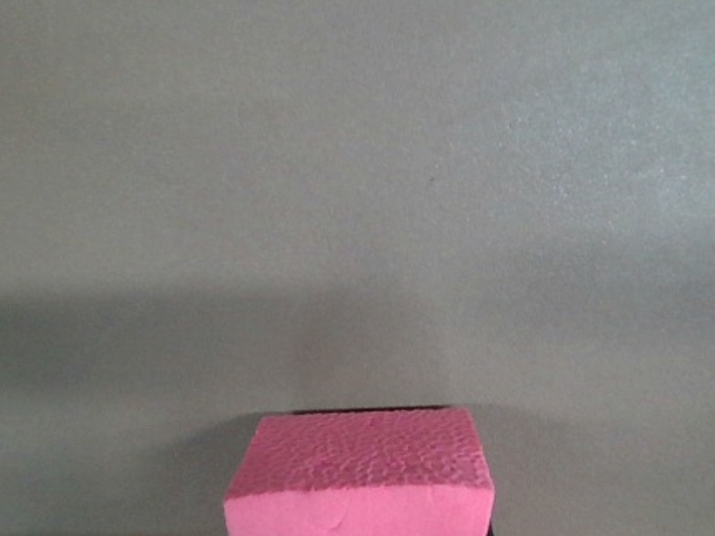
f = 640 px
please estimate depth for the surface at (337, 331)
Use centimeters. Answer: 19.4 centimeters
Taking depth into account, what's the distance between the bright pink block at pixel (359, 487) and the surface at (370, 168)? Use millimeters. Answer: 97 millimeters
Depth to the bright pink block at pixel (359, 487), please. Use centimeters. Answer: 12.8 centimeters
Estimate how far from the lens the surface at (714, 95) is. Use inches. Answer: 7.2 inches
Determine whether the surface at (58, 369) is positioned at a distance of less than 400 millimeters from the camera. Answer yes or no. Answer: yes
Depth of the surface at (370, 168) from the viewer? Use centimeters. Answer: 19.1 centimeters
